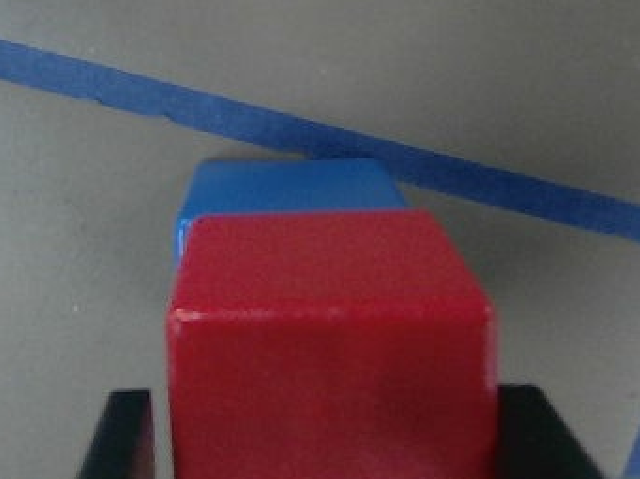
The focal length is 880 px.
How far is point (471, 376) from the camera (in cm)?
13.1
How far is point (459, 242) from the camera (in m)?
0.230
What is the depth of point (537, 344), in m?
0.235
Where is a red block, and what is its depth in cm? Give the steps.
Pixel: (335, 332)
Edge pixels: (170, 389), (495, 389)
Size in pixels = 495 - 170 = 325 px
True size: about 4.9 cm
Distance = focal length * true size / size in pixels = 880 * 4.9 / 325 = 13.3 cm
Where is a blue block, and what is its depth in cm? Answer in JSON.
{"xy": [314, 185], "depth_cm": 20.1}
